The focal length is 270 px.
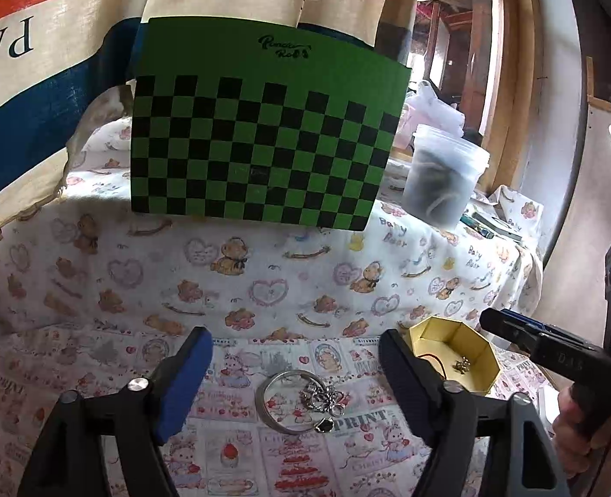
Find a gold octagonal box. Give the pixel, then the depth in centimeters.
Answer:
(455, 357), 28.4 centimeters

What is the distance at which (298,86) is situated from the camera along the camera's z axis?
0.14 meters

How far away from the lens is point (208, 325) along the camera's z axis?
0.789ft

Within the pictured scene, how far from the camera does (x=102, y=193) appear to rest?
166mm

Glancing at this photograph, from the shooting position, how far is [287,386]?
0.22 m

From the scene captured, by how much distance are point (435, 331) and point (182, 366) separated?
0.32 m

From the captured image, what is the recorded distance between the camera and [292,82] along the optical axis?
135 mm

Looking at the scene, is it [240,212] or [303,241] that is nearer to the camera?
[240,212]

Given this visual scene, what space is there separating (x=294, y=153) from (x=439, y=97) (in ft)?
3.30

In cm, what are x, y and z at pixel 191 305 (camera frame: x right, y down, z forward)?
(-10.4, 5.2, 22.4)

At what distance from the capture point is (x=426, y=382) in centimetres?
7.3

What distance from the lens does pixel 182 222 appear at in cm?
18.6

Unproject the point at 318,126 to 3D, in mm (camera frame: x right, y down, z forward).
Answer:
(9, -76, 153)

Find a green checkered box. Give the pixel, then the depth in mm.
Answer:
[265,145], 153 mm

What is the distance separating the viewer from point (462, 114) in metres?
0.39

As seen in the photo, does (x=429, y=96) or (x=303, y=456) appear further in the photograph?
(x=429, y=96)

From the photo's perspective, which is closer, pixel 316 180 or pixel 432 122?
pixel 316 180

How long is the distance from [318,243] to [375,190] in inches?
2.63

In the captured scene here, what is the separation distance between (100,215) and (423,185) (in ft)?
1.02
